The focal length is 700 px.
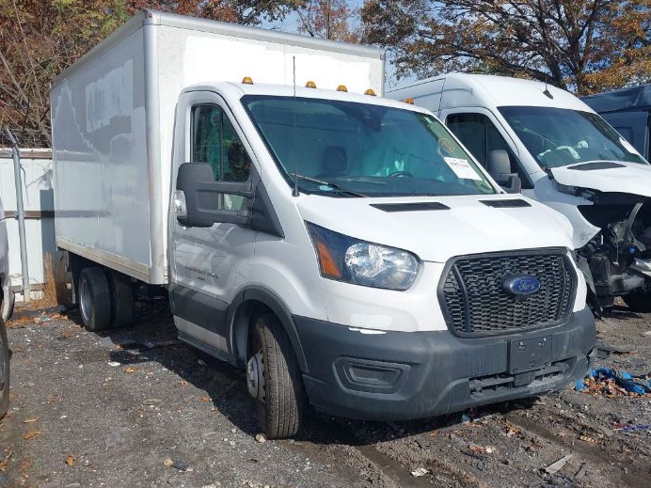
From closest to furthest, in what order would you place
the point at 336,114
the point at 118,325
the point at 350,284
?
the point at 350,284, the point at 336,114, the point at 118,325

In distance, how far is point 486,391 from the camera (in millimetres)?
4097

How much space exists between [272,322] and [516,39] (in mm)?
16634

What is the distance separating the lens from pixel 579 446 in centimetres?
450

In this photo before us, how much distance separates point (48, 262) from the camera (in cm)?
1089

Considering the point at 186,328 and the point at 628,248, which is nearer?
the point at 186,328

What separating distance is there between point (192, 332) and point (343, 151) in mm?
1906

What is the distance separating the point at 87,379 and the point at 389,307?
11.8 feet

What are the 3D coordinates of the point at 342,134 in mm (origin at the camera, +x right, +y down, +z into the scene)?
(130, -809, 5184)

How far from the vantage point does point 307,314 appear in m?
4.11

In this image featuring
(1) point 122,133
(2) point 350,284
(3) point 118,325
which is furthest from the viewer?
(3) point 118,325

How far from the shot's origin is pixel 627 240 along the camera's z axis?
688 centimetres

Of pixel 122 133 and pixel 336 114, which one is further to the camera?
pixel 122 133

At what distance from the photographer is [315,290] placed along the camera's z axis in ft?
13.4

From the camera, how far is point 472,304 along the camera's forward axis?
4035 mm

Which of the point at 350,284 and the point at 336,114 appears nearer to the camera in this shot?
the point at 350,284

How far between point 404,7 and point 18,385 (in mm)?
17223

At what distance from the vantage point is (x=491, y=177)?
592cm

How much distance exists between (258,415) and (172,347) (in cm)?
278

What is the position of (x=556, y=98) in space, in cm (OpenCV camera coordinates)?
(282, -178, 846)

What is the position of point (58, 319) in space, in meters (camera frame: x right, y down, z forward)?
(-3.50, 0.99, 9.28)

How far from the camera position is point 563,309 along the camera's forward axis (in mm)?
4414

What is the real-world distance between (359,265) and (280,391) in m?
1.02
